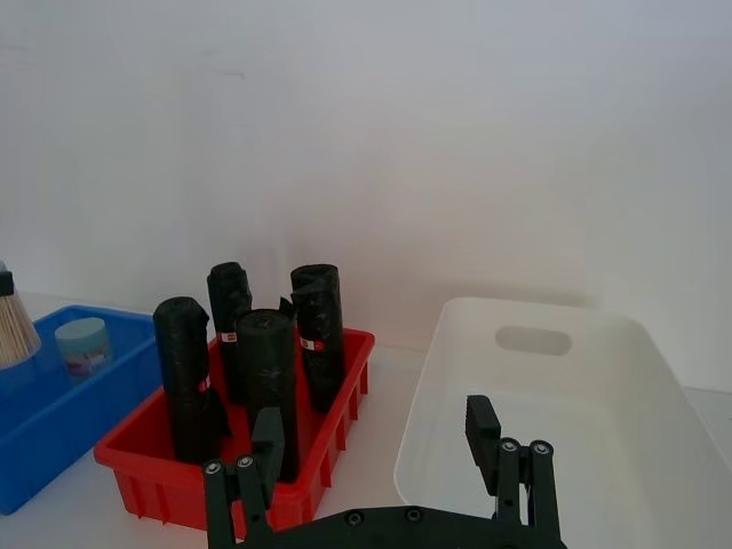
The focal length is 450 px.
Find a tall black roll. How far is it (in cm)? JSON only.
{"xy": [265, 331], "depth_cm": 33.7}
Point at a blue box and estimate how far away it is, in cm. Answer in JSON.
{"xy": [54, 420], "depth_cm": 40.0}
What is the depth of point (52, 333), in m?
0.558
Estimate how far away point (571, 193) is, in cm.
49.0
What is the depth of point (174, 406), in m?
0.384
